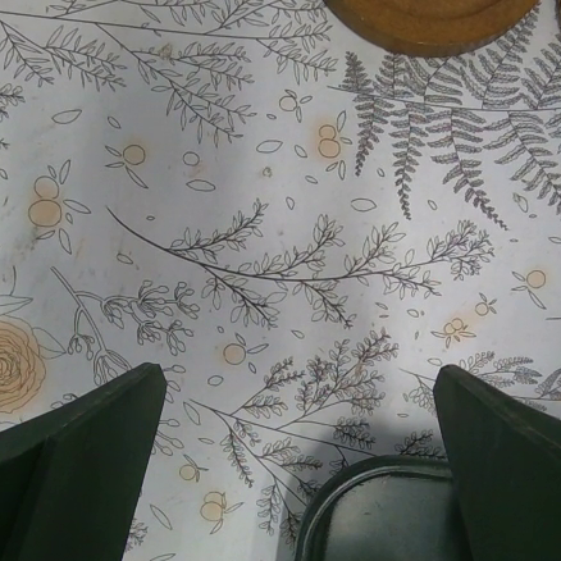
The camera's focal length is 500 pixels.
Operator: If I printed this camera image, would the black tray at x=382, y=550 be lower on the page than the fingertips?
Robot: yes
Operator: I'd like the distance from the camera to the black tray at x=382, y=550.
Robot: 22.1cm
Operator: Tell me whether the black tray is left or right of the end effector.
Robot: right
